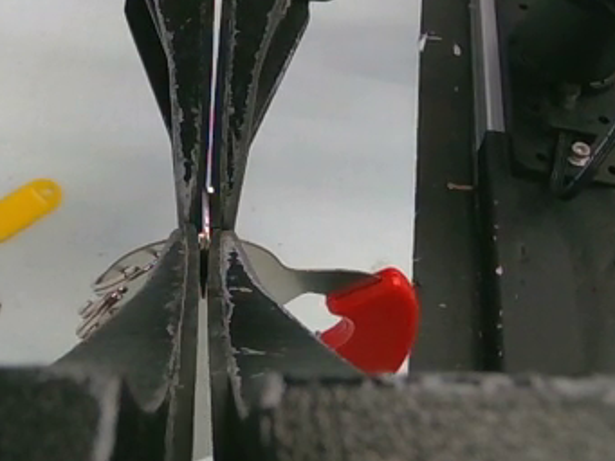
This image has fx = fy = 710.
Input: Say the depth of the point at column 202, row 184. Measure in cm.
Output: 14.9 centimeters
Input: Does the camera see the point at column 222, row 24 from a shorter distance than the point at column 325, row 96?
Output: Yes
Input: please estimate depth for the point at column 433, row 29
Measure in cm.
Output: 50.6 centimeters
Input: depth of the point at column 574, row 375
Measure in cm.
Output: 35.4 centimeters
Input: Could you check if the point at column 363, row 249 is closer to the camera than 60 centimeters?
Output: Yes
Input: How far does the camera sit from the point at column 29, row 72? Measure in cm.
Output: 41.2 centimeters
